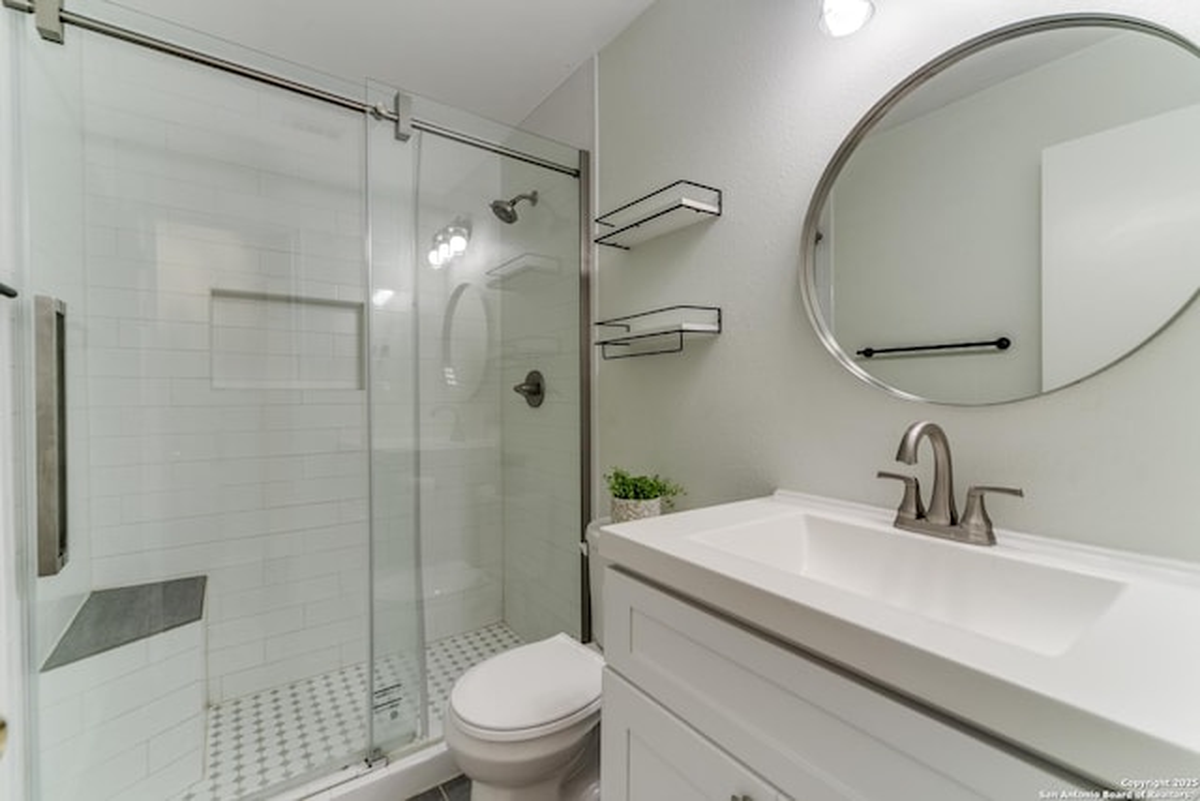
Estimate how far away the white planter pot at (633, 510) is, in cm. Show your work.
Endpoints: (610, 510), (662, 509)
Actual size ≈ 14.5 cm
Size in pixels = √((662 - 610)² + (510 - 509)²) = 52 px
Focal length ≈ 500 px
Depth = focal length × actual size / size in pixels = 500 × 14.5 / 52 = 139.4 cm
